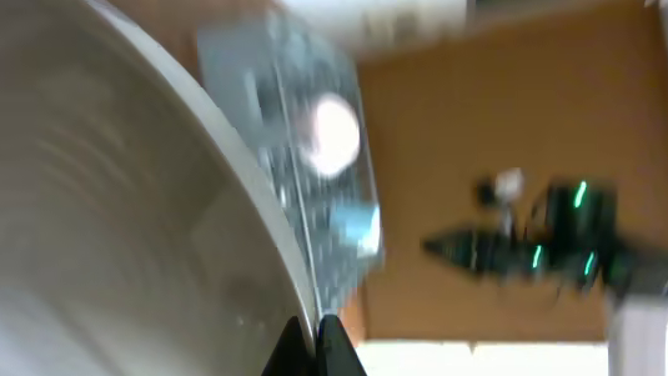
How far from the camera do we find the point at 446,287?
1120mm

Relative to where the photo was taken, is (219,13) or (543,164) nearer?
(219,13)

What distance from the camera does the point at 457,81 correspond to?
3.563 ft

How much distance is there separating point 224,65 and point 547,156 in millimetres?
849

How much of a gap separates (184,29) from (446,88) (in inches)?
30.61

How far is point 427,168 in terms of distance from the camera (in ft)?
3.678

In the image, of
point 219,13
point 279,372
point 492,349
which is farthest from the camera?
point 492,349

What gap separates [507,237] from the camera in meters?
0.518

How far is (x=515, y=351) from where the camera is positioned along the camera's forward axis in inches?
44.35

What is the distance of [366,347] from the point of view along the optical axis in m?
1.184

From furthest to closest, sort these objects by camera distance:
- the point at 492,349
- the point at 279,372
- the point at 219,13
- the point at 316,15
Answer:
the point at 492,349 > the point at 316,15 > the point at 219,13 > the point at 279,372

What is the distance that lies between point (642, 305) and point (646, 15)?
0.810 meters

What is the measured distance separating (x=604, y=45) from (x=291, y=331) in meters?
1.176

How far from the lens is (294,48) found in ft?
1.954

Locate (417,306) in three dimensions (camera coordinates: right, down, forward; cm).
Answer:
(23.4, 33.4, 114.5)

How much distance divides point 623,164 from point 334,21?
2.490 ft

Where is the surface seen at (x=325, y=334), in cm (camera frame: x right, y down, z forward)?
(-0.2, 2.9, 8.1)

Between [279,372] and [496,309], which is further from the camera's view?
[496,309]

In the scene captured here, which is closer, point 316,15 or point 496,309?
point 316,15

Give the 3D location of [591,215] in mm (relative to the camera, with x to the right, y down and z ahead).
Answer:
(310, 33, 498)

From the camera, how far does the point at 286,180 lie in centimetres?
52.2

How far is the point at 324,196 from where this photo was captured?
72.5cm

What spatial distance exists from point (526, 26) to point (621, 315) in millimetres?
794
